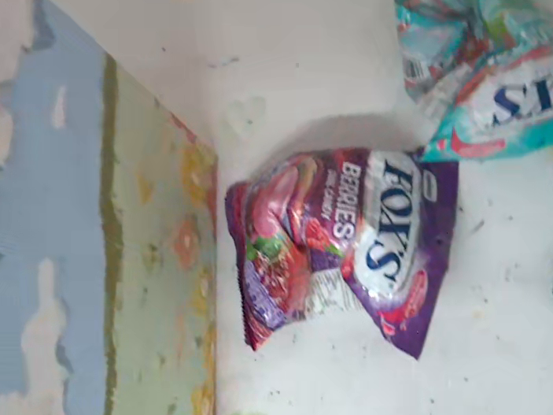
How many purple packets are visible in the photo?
There is one purple packet visible.
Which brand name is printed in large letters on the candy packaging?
Fox's
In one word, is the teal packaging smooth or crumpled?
Crumpled
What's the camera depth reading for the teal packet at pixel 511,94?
27.4 cm.
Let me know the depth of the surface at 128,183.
28.3 cm.
